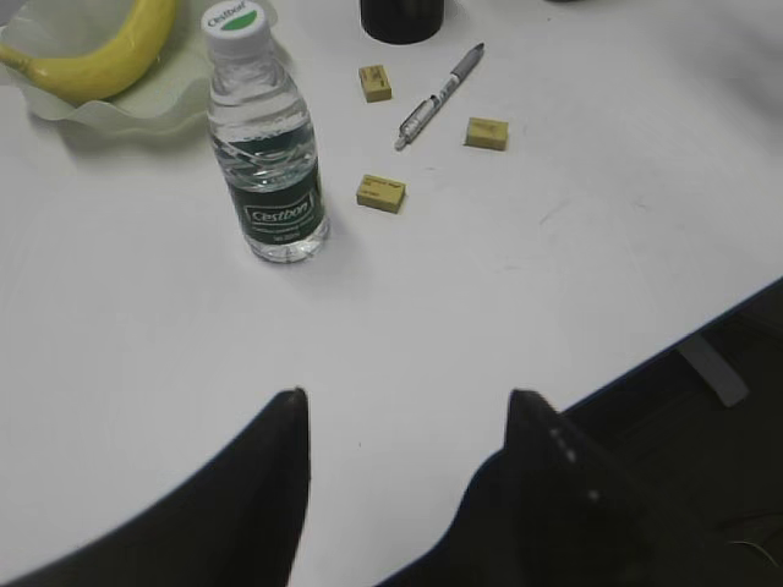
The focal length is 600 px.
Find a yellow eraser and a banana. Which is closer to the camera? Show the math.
Yellow eraser: pixel (379, 192), depth ~ 43.6 cm
Banana: pixel (99, 73), depth ~ 48.4 cm
Compare the depths: 43.6 < 48.4
Closer: yellow eraser
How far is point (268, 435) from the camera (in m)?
0.096
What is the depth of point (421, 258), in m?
0.416
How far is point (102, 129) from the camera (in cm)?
47.3
